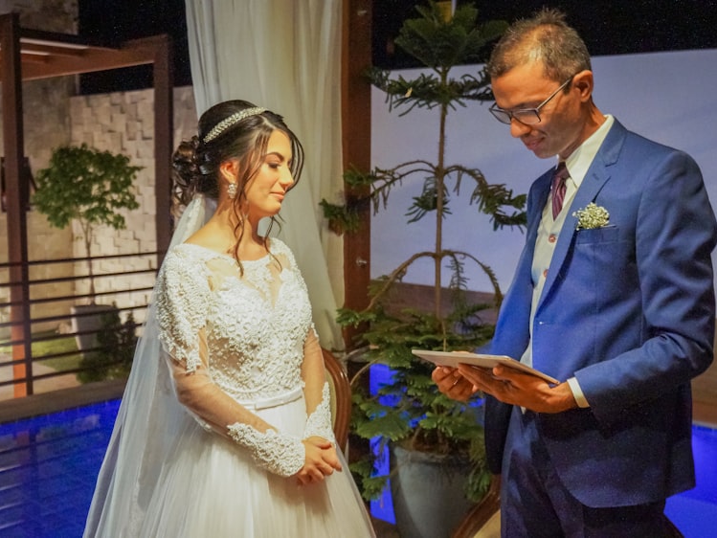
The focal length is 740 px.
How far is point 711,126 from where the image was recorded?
4.20 m

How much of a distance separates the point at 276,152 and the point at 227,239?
25 cm

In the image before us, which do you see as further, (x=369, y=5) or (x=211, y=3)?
(x=369, y=5)

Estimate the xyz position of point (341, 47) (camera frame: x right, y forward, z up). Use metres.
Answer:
(-0.07, 2.90, 0.87)

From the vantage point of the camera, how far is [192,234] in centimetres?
195

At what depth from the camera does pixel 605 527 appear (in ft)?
5.06

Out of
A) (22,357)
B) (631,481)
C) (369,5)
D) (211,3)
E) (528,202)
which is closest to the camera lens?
(631,481)

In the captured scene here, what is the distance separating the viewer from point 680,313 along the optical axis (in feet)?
4.55

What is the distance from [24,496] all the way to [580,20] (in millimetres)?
3713

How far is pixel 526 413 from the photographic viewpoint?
5.49 ft

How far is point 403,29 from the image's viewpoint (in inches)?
103

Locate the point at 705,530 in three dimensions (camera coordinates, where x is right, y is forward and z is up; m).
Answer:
(1.62, 3.36, -1.22)

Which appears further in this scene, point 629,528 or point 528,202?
point 528,202

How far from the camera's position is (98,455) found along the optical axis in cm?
382

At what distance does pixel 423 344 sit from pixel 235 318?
108cm

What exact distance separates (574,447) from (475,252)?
141 inches

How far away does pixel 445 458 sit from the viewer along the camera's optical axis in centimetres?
282

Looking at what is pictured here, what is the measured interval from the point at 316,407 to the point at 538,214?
0.79m

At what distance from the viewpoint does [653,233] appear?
4.67ft

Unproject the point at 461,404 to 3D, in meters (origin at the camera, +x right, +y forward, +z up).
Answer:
(0.39, 2.75, -0.51)

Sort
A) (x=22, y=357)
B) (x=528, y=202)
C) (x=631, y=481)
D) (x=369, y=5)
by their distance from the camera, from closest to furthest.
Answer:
1. (x=631, y=481)
2. (x=528, y=202)
3. (x=369, y=5)
4. (x=22, y=357)

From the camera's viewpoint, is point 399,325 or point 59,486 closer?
point 399,325

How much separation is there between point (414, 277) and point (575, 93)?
157 inches
